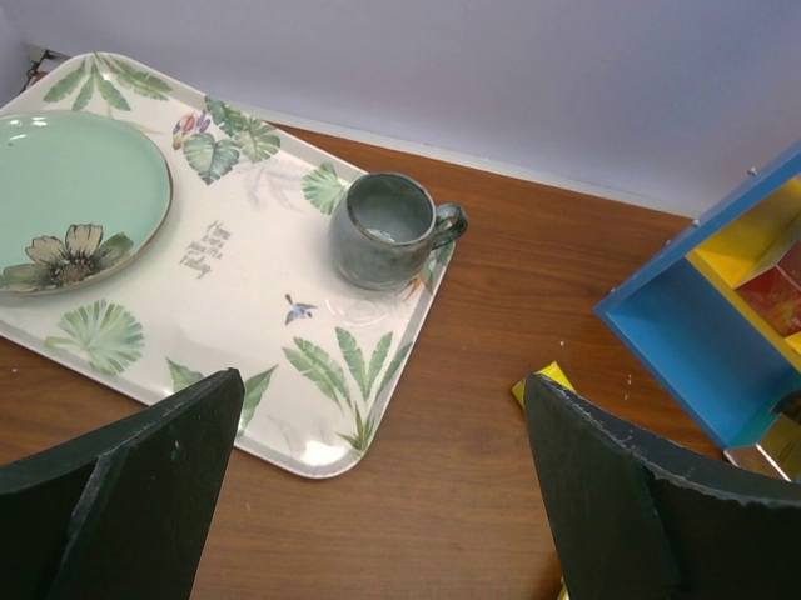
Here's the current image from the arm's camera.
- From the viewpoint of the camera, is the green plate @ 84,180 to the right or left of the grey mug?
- Left
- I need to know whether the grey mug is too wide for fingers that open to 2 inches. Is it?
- Yes
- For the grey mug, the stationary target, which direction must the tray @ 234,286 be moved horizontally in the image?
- Right
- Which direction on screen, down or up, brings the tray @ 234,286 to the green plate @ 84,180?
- Up
